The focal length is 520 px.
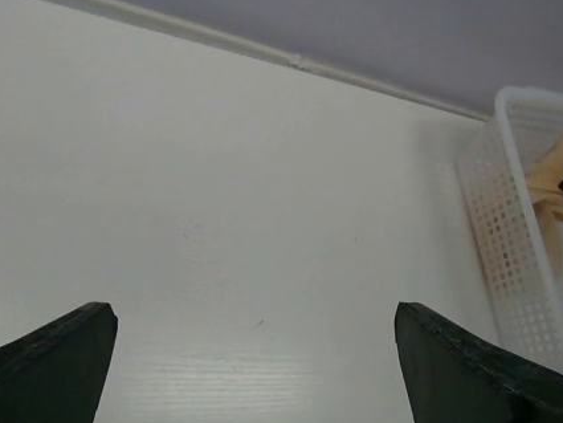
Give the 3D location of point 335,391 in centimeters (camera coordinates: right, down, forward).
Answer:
(5.0, 16.5, 46.4)

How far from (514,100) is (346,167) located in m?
0.205

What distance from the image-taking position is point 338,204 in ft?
1.786

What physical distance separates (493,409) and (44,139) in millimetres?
415

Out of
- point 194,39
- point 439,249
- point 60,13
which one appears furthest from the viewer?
point 439,249

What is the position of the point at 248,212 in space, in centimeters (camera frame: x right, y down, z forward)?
(-3.1, 0.2, 48.8)

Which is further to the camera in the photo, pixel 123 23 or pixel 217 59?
pixel 217 59

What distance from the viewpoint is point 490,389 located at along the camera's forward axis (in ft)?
0.277

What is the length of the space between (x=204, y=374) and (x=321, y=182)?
0.234 meters

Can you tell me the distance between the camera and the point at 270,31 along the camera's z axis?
565mm

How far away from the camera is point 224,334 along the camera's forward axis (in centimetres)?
43.1

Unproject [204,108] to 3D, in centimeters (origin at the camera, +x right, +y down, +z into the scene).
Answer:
(-7.4, -9.8, 50.8)

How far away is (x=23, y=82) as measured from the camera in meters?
0.429

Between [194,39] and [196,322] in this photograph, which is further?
[194,39]

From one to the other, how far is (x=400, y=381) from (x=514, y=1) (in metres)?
0.395

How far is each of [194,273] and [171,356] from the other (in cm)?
7.2

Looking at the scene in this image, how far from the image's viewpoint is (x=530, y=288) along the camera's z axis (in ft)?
1.761

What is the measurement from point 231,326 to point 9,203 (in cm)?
19.9

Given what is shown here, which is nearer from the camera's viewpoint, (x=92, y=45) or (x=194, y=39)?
(x=92, y=45)

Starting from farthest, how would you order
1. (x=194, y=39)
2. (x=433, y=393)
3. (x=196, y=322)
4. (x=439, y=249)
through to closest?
(x=439, y=249)
(x=194, y=39)
(x=196, y=322)
(x=433, y=393)

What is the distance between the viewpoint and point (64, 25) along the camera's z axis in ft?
1.529

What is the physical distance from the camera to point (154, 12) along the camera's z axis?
0.523 meters

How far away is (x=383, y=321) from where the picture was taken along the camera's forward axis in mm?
518
